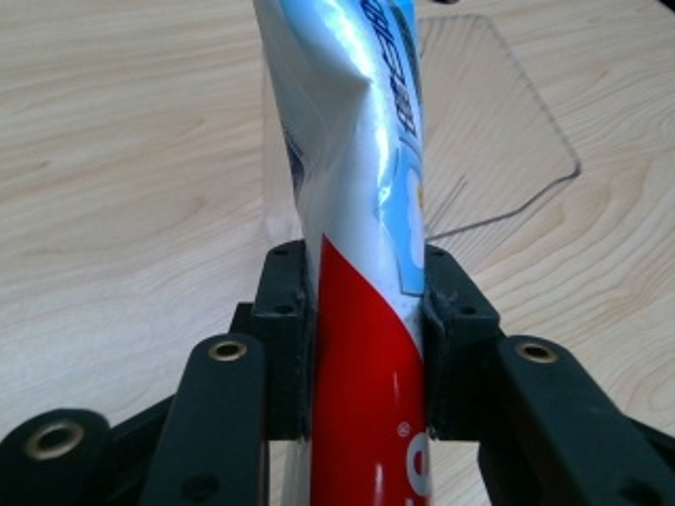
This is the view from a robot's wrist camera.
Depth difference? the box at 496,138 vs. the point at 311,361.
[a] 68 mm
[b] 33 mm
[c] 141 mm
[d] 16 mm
[c] 141 mm
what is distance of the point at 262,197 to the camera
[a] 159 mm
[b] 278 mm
[b] 278 mm
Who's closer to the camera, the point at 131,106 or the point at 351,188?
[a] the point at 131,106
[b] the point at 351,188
[b] the point at 351,188
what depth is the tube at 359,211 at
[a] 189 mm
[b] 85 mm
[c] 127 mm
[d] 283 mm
[b] 85 mm
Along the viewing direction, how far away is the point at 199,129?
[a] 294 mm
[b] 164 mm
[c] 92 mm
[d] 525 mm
[a] 294 mm
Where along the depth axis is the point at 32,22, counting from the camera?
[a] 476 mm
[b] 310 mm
[b] 310 mm
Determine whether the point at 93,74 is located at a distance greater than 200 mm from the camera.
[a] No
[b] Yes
[b] Yes
